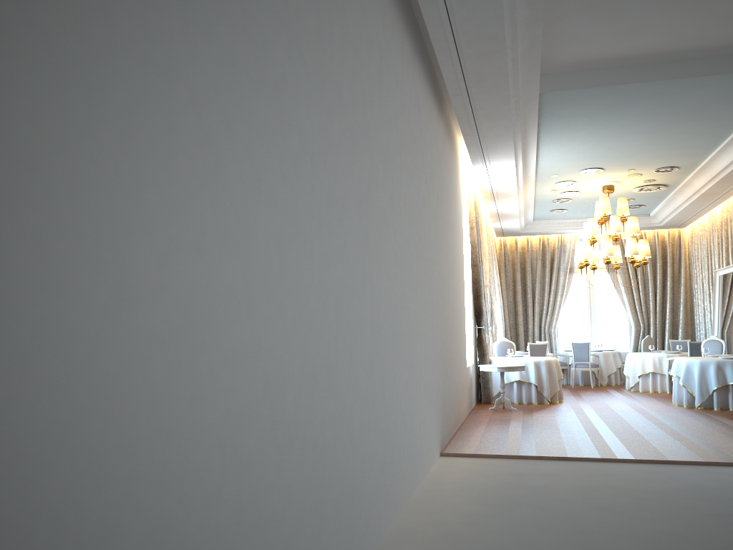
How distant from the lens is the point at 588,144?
10174 millimetres

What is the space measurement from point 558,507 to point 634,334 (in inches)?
520

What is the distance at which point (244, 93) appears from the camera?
2.38 metres

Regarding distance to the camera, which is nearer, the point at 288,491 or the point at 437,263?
the point at 288,491

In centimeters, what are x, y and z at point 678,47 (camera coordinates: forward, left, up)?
(728, -358, 261)

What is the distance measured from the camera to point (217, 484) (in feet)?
6.78

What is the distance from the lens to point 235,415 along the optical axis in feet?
7.27

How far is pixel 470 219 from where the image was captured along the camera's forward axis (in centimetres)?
1191

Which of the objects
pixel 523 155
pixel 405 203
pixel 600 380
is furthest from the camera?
pixel 600 380

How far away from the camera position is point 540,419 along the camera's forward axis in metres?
9.74

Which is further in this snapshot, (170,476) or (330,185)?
(330,185)

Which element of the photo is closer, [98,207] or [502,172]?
[98,207]

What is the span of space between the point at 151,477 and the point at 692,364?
11.2 metres

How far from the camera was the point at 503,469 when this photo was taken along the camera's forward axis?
251 inches

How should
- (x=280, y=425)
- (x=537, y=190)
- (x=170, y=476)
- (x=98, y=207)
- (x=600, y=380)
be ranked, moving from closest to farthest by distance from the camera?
(x=98, y=207)
(x=170, y=476)
(x=280, y=425)
(x=537, y=190)
(x=600, y=380)

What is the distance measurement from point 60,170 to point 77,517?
0.78 metres

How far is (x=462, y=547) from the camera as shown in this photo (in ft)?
13.3

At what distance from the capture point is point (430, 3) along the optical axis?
5271 mm

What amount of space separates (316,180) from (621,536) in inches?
124

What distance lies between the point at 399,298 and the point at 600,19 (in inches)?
152

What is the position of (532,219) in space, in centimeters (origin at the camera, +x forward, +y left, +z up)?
(1658, -435, 145)

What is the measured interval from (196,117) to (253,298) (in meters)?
0.70

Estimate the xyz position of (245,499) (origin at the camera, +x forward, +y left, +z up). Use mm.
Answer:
(2269, 431, -802)
